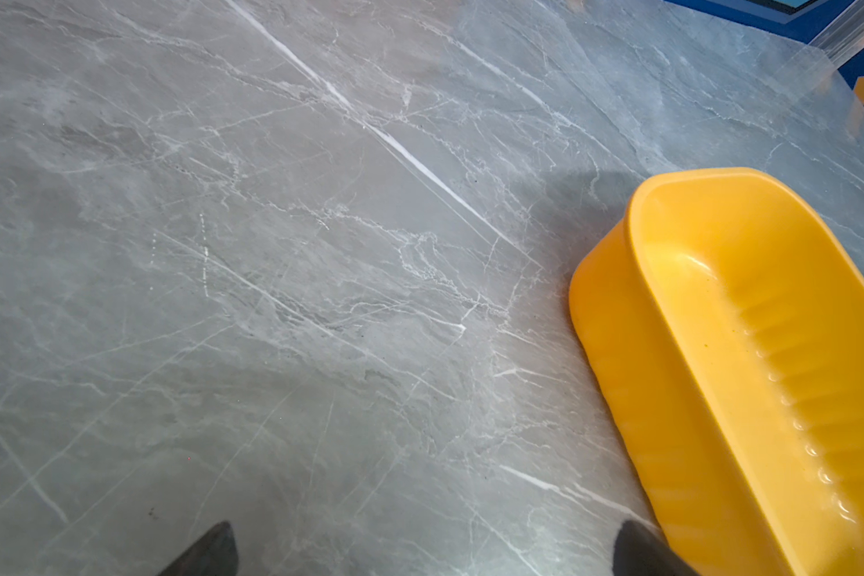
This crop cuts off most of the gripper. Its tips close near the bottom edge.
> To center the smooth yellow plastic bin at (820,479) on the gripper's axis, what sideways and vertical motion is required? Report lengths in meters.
0.244 meters right and 0.103 meters down
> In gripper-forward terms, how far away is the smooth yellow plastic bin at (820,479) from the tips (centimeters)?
11.2 centimeters
